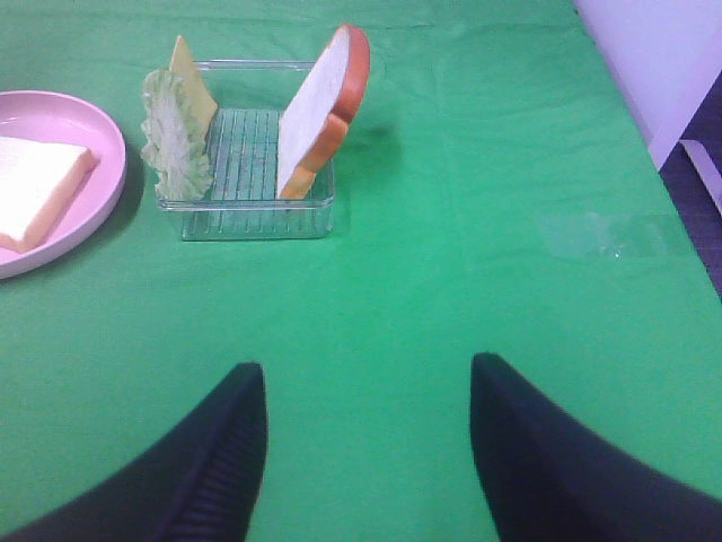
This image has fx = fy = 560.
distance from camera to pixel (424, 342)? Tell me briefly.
The camera sees pixel (424, 342) at a depth of 404 millimeters.
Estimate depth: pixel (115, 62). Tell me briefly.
The depth of pixel (115, 62) is 607 millimeters.
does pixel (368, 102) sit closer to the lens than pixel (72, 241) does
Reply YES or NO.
NO
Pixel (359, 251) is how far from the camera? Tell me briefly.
The camera's distance to pixel (359, 251) comes out to 456 millimeters.
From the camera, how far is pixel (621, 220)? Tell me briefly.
Pixel (621, 220) lies at roughly 495 millimeters from the camera.
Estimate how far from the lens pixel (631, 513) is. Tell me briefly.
Pixel (631, 513) is at a depth of 64 millimeters.
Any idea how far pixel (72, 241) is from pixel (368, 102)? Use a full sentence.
The real-world distance between pixel (72, 241) and pixel (368, 102) is approximately 313 millimeters.
